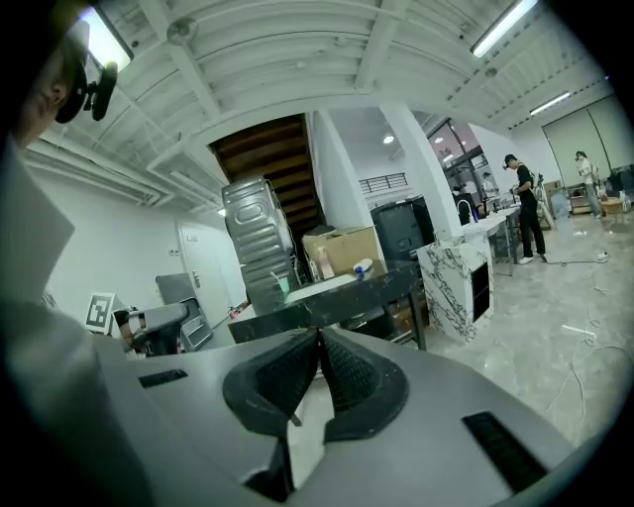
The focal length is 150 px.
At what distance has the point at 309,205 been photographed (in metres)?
2.77

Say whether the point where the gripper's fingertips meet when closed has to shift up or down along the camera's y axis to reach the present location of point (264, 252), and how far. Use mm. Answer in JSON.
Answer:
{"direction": "up", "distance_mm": 66}

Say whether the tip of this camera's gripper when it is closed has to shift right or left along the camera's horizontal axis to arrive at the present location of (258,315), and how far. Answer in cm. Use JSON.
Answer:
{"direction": "left", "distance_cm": 29.0}

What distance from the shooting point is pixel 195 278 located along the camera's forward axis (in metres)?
2.27

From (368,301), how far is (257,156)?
2200 millimetres

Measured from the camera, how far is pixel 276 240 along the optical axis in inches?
54.80

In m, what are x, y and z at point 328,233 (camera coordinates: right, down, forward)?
(0.120, -0.277, 2.028)

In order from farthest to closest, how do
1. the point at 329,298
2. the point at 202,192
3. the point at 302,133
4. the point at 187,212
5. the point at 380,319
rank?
the point at 187,212 > the point at 202,192 > the point at 302,133 > the point at 380,319 > the point at 329,298

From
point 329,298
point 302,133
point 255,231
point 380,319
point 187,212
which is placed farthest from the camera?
point 187,212

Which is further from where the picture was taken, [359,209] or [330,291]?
[359,209]

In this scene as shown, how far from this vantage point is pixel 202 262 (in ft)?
8.63

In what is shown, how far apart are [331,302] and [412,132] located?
1955 millimetres

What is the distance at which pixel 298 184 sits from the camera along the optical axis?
2486 millimetres

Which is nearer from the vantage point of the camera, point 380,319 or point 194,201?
point 380,319

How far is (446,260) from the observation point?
0.91 metres

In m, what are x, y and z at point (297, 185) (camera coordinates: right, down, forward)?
(-0.388, -1.198, 2.491)

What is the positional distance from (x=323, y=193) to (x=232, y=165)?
1.55 m

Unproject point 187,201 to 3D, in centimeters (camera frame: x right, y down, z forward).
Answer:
(-259.5, -102.3, 229.0)

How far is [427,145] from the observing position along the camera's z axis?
1.25 meters

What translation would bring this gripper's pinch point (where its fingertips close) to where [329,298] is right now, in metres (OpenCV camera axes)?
(0.052, 0.155, 0.563)

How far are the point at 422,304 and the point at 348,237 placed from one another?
3.351 feet

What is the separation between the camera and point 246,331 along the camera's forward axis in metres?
0.64

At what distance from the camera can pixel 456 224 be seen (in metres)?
1.25

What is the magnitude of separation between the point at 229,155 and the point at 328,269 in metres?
2.07

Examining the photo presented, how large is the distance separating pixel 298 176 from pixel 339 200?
904mm

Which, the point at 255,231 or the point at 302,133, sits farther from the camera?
the point at 302,133

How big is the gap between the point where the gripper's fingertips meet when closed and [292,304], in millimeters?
621
